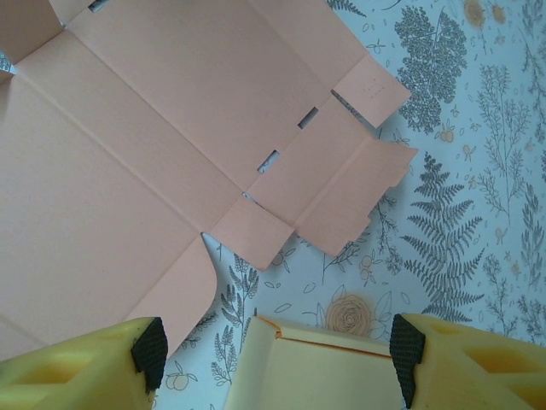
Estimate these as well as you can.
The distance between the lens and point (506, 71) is 35.1 cm.
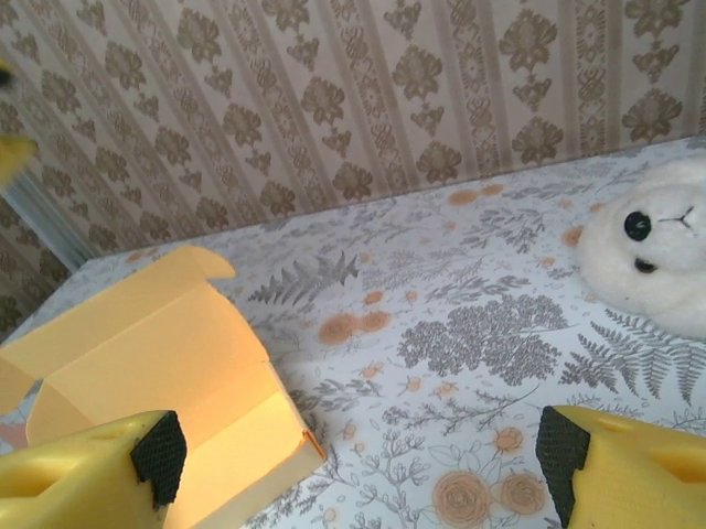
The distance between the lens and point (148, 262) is 77.9 cm.
